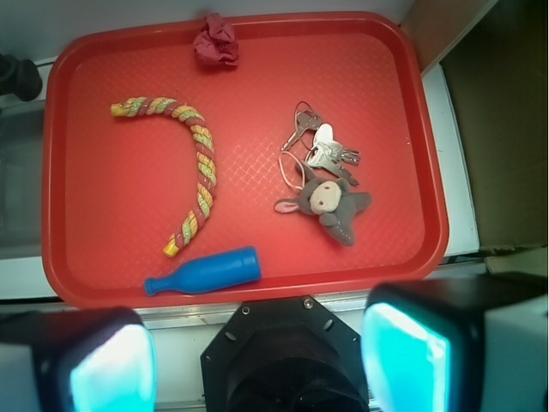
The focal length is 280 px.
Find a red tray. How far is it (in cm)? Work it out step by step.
Position in the image: (76, 282)
Edges: (43, 173), (433, 145)
Size in the image = √((433 − 43)² + (173 − 145)²) = 391 px
True size ≈ 39.7 cm
Distance from the camera = focal length × true size ÷ size in the image = 280 × 39.7 ÷ 391 = 28.4 cm
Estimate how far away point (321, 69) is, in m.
0.301
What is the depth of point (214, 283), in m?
0.254
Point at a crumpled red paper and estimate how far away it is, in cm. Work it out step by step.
Position in the image: (215, 42)
Edges: (194, 39), (235, 39)
Size in the image = 235 − 194 = 41 px
True size ≈ 4.1 cm
Distance from the camera = focal length × true size ÷ size in the image = 280 × 4.1 ÷ 41 = 28.0 cm
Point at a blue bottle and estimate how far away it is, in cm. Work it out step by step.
Position in the image: (207, 271)
Edges: (145, 289), (259, 262)
Size in the image = √((259 − 145)² + (289 − 262)²) = 117 px
True size ≈ 10.9 cm
Distance from the camera = focal length × true size ÷ size in the image = 280 × 10.9 ÷ 117 = 26.1 cm
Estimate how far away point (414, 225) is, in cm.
28.6
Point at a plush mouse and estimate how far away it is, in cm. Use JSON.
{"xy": [331, 204], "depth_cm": 24.9}
